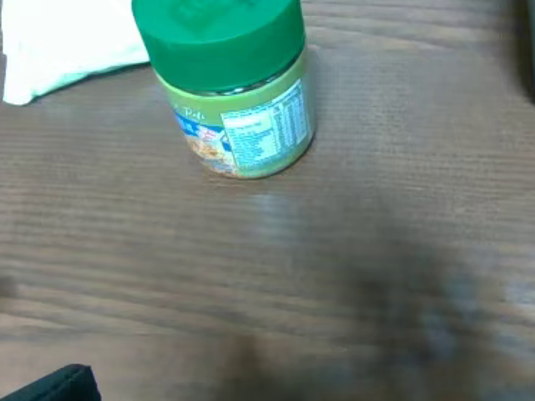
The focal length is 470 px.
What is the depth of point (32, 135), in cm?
26.3
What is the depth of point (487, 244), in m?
0.209
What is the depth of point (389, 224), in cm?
21.7
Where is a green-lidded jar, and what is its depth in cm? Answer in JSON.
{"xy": [219, 17], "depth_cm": 17.5}
